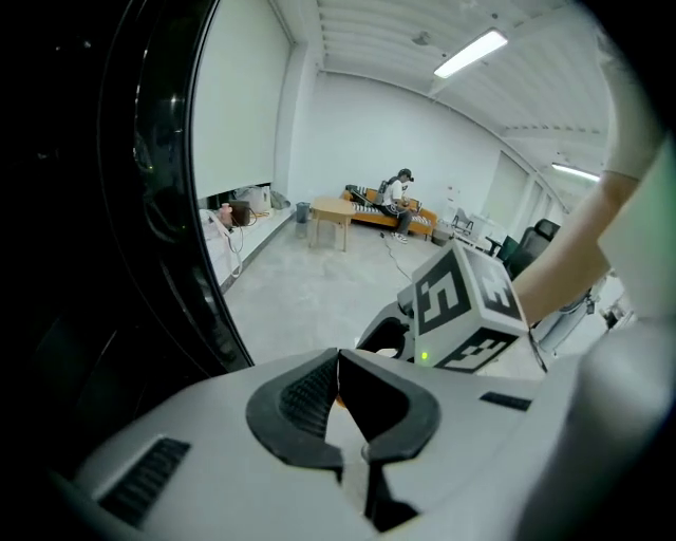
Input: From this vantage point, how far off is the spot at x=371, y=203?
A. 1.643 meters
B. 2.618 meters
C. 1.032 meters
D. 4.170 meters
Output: B.
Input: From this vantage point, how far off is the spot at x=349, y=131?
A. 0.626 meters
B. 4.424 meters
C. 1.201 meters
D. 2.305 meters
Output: D.
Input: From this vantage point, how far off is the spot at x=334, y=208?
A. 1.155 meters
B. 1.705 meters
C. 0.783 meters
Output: B.
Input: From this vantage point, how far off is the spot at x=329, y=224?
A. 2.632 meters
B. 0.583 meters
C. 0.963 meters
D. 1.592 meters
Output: A.
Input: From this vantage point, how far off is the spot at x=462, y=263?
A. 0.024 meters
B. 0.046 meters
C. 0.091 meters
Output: C.
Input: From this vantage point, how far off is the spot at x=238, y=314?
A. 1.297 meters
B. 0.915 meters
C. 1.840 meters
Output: B.
